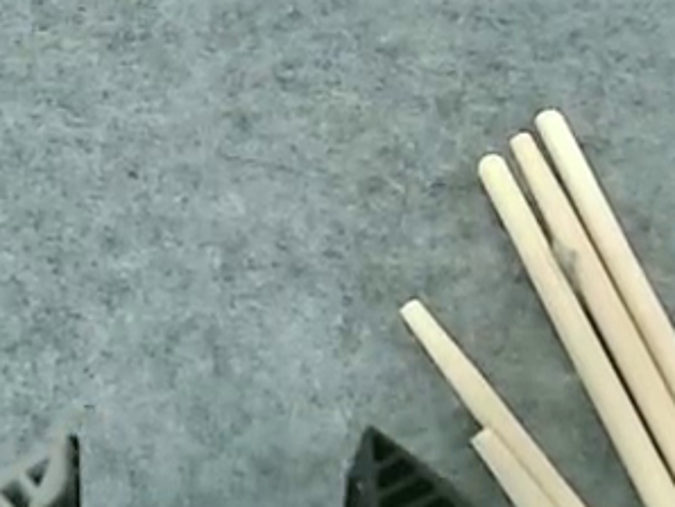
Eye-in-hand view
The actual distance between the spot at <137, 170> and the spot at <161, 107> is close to 0.017 meters.
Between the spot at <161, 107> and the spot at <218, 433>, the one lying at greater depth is the spot at <161, 107>.
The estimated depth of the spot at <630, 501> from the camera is 0.194 meters.
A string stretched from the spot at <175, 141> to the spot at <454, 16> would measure 0.070 meters.
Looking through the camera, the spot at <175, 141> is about 0.216 meters away.
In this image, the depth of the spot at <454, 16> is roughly 0.238 meters.
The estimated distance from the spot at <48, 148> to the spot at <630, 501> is 0.133 meters.
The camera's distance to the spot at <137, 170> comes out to 0.211 meters.
